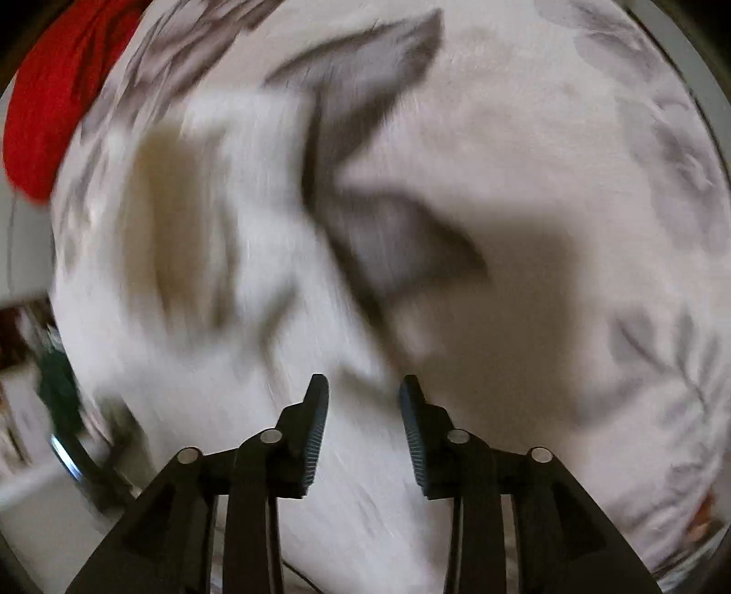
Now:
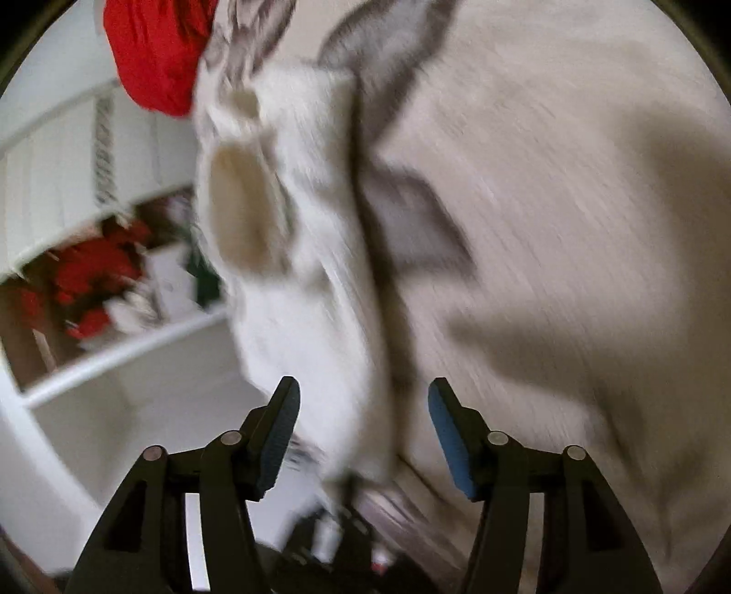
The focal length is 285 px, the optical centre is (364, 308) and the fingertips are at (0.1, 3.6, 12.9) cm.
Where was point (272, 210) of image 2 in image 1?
[205, 239]
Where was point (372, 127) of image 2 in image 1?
[336, 151]
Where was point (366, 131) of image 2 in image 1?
[326, 156]
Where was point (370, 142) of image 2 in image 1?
[334, 165]
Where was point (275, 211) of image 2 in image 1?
[209, 240]
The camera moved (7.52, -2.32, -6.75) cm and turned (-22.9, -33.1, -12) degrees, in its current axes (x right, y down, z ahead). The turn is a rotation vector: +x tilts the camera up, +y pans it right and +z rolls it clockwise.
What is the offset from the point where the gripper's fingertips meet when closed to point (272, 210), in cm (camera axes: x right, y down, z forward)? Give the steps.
Same point in image 1: (205, 239)
Lens distortion: noticeable, but triangulation still works here
Corrected for the turn = (205, 239) rotated by (22.9, 33.1, 12) degrees = (404, 96)
Parallax in x = 404 - 272 = 132 px
Pixels from centre = 404 - 364 = 40 px
Depth = (focal length * move right - pixels from centre * move ahead) / parallax = (285 * 7.52 - 40 * (-6.75)) / 132 = (2143.2 - (-270)) / 132 = 2413.2 / 132 = 18.3 cm
Right of the camera: about -6.4 cm
Down from the camera: about -6.8 cm
Offset = (right, down, depth) - fingertips = (-6.4, -6.8, 18.3) - (0.1, 3.6, 12.9) = (-6.5, -10.4, 5.4) cm
Is that point where the fingertips would close? no
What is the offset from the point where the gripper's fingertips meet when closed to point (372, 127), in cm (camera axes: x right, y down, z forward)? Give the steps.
Same point in image 1: (336, 151)
Lens distortion: noticeable, but triangulation still works here
Corrected for the turn = (336, 151) rotated by (22.9, 33.1, 12) degrees = (625, -102)
Parallax in x = 625 - 372 = 253 px
Pixels from centre = 625 - 364 = 261 px
Depth = (focal length * move right - pixels from centre * move ahead) / parallax = (285 * 7.52 - 261 * (-6.75)) / 253 = (2143.2 - (-1761.75)) / 253 = 3904.95 / 253 = 15.4 cm
Right of the camera: about 0.5 cm
Down from the camera: about -11.5 cm
Offset = (right, down, depth) - fingertips = (0.5, -11.5, 15.4) - (0.1, 3.6, 12.9) = (0.4, -15.1, 2.5) cm
Is that point where the fingertips would close? no
